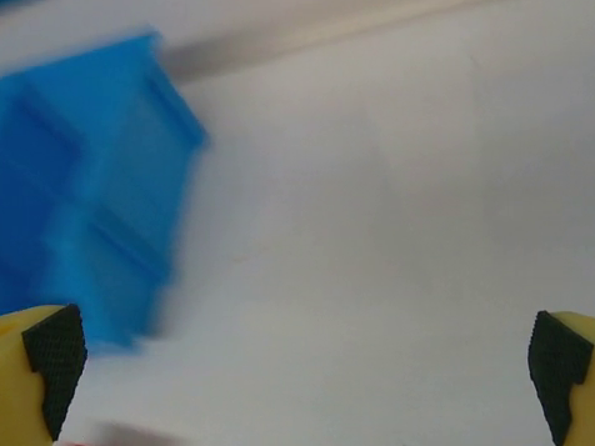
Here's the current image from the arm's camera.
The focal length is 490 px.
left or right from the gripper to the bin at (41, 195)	Left
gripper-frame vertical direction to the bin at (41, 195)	Down
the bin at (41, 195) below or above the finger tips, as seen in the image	Above
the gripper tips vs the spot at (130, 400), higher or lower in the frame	Higher
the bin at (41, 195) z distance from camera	44 cm
